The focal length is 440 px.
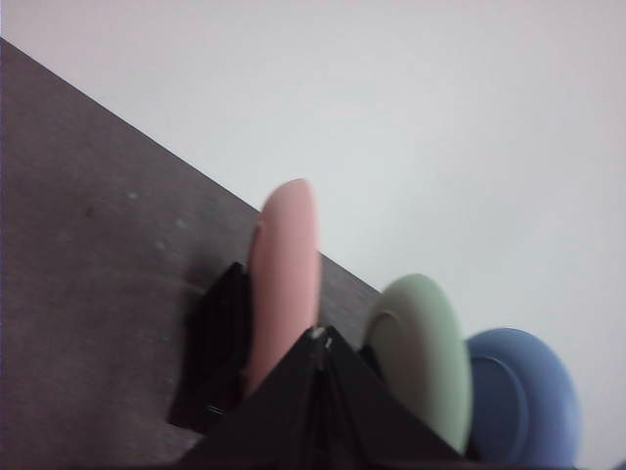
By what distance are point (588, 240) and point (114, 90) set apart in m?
0.95

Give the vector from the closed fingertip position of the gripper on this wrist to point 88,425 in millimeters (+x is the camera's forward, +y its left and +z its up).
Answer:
(163, 149, -92)

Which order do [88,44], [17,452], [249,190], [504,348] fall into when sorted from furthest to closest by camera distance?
[249,190], [88,44], [504,348], [17,452]

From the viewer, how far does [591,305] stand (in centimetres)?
106.3

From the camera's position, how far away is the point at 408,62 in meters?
0.71

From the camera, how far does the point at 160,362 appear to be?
36.6 centimetres

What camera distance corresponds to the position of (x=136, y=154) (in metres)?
0.62

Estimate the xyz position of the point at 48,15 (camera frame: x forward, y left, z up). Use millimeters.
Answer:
(605, 371, 301)

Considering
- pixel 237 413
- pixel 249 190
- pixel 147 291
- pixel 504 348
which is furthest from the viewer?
pixel 249 190

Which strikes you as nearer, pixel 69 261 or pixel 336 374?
pixel 336 374

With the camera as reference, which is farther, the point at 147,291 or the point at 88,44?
the point at 88,44

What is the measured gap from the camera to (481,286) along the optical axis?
3.168 feet

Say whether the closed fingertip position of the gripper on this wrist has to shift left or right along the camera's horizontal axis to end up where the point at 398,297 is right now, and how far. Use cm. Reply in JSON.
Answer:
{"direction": "right", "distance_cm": 7.4}

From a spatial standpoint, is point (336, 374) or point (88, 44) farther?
point (88, 44)

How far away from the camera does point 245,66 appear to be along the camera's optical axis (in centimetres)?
67.8

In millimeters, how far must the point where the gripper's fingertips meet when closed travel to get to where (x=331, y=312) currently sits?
569

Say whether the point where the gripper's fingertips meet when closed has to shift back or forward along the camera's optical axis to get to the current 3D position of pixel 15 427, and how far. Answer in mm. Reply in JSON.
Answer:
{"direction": "forward", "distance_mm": 130}

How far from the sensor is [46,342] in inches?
12.10

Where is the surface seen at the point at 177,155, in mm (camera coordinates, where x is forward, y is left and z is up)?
(727, 233, 132)

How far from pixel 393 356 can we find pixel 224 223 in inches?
13.70

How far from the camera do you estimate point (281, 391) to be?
0.289ft

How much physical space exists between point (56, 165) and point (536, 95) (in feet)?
2.41

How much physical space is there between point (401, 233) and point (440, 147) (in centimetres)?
18.0

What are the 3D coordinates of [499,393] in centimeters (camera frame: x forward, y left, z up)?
(46.2, -18.5, -16.3)

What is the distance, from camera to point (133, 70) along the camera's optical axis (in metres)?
0.66

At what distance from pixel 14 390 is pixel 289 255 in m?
0.18

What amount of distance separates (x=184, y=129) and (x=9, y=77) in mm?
237
